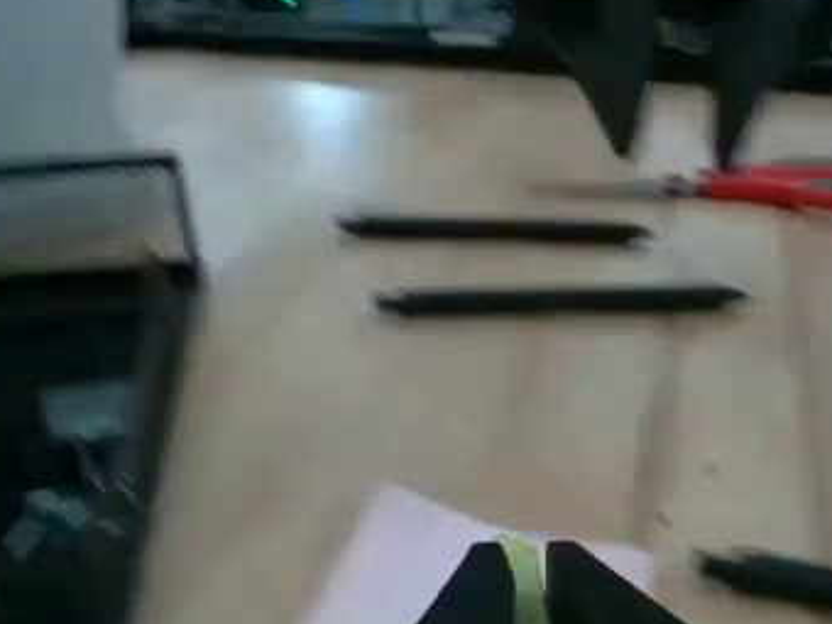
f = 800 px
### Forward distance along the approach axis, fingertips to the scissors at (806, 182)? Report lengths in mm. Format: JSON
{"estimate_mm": 323}

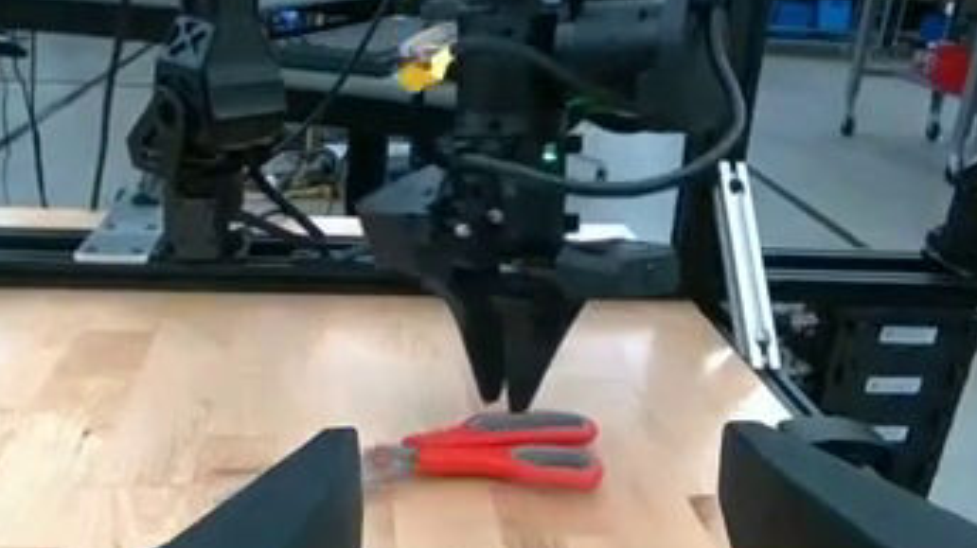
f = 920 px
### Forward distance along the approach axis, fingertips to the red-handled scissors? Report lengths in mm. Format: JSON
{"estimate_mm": 304}

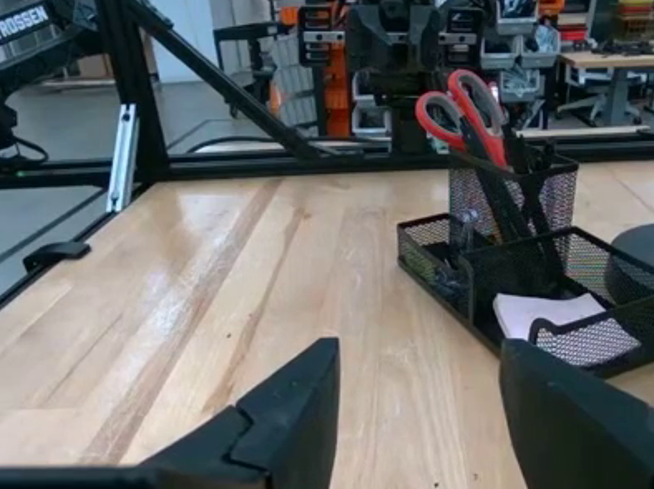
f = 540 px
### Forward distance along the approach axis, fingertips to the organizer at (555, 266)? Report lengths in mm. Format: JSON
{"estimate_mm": 286}

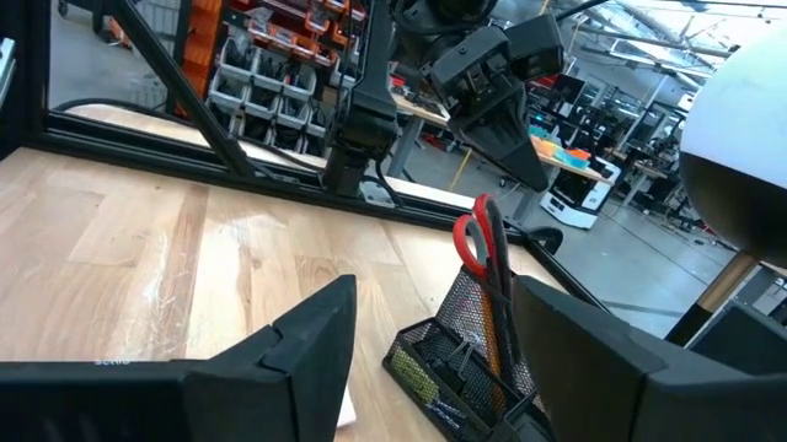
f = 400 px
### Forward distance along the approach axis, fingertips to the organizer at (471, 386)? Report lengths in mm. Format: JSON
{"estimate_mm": 170}

